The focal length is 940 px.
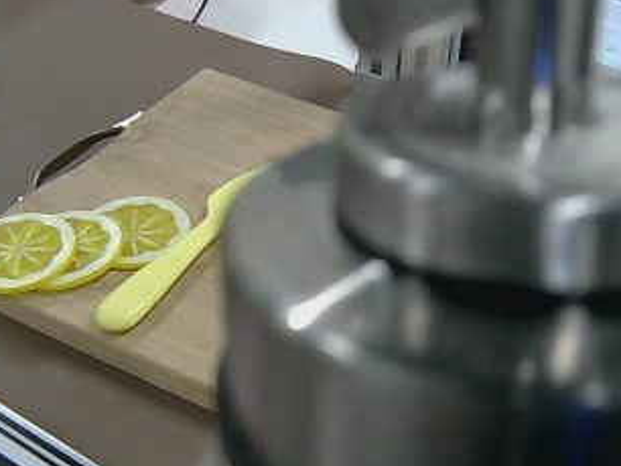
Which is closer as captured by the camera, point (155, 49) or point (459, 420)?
point (459, 420)

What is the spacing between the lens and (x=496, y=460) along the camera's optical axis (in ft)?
0.714

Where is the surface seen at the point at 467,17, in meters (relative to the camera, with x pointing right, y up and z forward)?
(0.039, 0.053, 0.228)

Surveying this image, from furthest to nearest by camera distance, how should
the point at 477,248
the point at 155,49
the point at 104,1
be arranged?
1. the point at 104,1
2. the point at 155,49
3. the point at 477,248

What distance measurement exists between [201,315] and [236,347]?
0.690 feet

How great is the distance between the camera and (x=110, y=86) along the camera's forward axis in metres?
0.670

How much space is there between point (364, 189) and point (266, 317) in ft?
0.146

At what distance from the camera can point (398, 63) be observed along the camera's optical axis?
615 millimetres

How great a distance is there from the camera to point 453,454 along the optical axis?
0.719 ft

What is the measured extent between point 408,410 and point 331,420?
0.84 inches

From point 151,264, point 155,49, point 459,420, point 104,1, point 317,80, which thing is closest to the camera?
point 459,420

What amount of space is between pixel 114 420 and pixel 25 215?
13.7cm

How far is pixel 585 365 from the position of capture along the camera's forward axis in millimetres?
224

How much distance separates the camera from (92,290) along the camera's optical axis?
482mm

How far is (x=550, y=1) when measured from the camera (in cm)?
21.7

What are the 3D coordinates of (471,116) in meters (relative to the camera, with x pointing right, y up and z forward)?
(0.045, 0.033, 0.259)

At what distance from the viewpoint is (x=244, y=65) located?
0.681 m

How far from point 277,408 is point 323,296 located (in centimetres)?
3.1

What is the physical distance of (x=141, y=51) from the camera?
27.78 inches

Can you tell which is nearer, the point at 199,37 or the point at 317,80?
the point at 317,80

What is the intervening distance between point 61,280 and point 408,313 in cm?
28.6

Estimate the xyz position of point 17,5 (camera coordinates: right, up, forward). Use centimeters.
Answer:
(-22.7, 17.8, 76.2)
